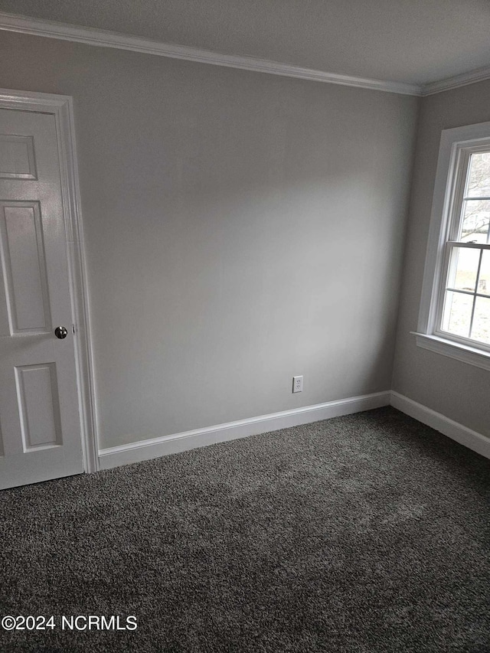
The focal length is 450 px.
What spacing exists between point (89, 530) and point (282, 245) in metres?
2.10

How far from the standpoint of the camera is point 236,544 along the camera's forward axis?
222cm

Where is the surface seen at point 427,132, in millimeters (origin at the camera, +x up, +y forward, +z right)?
(1446, 3322, 1357)

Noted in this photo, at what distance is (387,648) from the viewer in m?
1.71

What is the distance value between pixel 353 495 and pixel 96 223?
218cm

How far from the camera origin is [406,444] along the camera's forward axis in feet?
10.6

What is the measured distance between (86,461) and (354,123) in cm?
291

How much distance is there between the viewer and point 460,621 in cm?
182

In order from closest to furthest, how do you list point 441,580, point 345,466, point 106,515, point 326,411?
point 441,580 → point 106,515 → point 345,466 → point 326,411

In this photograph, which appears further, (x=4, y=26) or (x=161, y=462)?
(x=161, y=462)

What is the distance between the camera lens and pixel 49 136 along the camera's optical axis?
2.35m

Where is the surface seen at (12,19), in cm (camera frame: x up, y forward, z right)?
(149, 216, -112)

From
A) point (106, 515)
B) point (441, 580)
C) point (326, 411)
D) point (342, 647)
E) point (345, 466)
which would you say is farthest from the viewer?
point (326, 411)

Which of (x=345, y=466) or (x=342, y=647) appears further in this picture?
(x=345, y=466)

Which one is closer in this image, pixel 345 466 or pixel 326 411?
pixel 345 466

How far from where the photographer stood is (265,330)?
127 inches

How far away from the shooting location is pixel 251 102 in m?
2.81

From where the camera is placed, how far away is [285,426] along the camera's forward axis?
3.46m

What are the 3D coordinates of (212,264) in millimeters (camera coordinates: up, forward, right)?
(406, 2928, -213)

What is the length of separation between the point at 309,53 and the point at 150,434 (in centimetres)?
256

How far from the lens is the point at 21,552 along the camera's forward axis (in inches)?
84.6

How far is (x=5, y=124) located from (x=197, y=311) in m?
1.46

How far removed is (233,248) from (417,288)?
157cm
